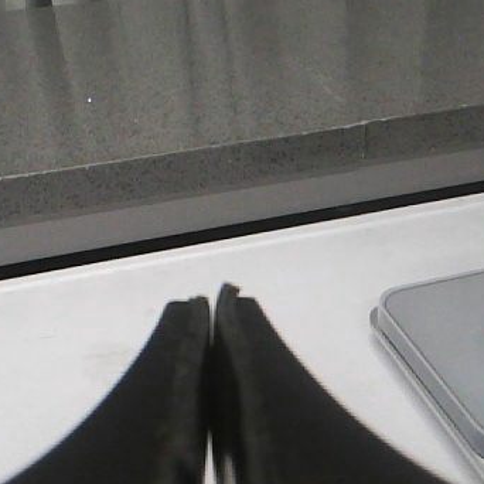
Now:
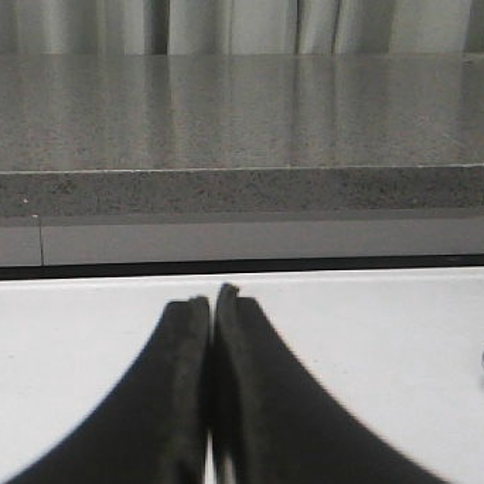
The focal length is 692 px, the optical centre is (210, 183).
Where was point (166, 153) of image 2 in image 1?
[60, 146]
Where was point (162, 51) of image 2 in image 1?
[45, 2]
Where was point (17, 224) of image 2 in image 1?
out of view
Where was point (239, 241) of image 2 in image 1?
[143, 223]
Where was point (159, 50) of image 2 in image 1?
[42, 1]
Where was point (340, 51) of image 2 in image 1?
out of view
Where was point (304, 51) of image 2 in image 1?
out of view
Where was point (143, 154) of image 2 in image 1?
[37, 151]
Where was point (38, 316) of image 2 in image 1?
out of view
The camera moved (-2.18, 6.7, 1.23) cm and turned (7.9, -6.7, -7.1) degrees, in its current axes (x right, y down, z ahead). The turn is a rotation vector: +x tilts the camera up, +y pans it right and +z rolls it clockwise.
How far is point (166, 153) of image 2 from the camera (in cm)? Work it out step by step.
Same point in image 1: (60, 146)
Lens distortion: small
With the camera's turn undone = (60, 146) rotated by (-7.9, 6.7, 7.1) degrees = (143, 228)
Shift in y = 228 − 153 = 75 px
Pixels from centre = 228 − 183 = 45 px
Depth = (focal length × move down − pixels from centre × move ahead) / shift = (692 × 6.7 − 45 × 1.23) / 75 = (4636.4 − 55.35) / 75 = 4581.05 / 75 = 61.1 cm
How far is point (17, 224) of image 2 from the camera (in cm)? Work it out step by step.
Same point in image 1: out of view, so can't triangulate
Estimated depth ≈ 56.7 cm
